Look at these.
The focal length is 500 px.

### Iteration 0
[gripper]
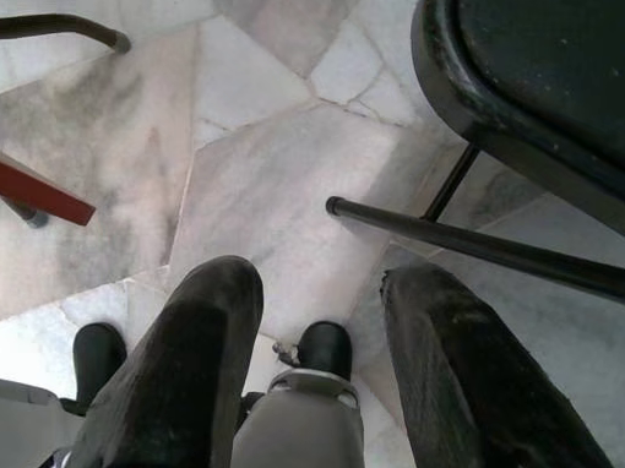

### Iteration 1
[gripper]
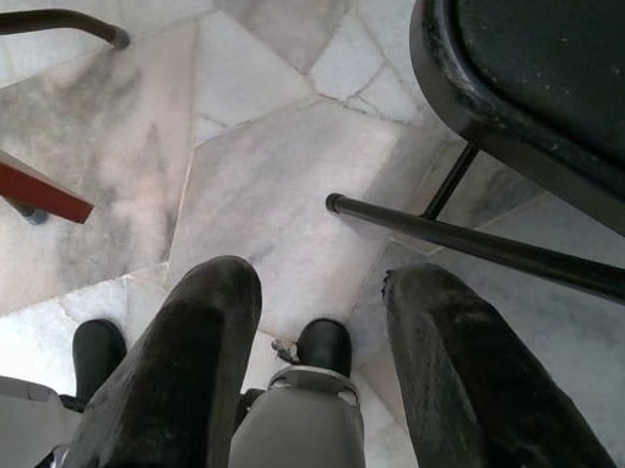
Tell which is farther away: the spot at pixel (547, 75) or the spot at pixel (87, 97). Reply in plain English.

Between the spot at pixel (547, 75) and the spot at pixel (87, 97), the more distant from the lens is the spot at pixel (87, 97).

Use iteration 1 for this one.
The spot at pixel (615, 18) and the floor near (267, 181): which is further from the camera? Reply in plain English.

Of the two, the spot at pixel (615, 18) and the floor near (267, 181), the farther is the floor near (267, 181).

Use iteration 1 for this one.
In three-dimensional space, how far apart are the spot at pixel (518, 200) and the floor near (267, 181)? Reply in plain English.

The real-world distance between the spot at pixel (518, 200) and the floor near (267, 181) is approximately 32cm.

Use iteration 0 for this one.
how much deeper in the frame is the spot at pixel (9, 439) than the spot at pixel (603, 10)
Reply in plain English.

The spot at pixel (9, 439) sits deeper in the scene than the spot at pixel (603, 10), by 14cm.

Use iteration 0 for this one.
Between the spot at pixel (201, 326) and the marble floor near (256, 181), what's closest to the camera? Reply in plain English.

Between the spot at pixel (201, 326) and the marble floor near (256, 181), the one more in the foreground is the spot at pixel (201, 326).

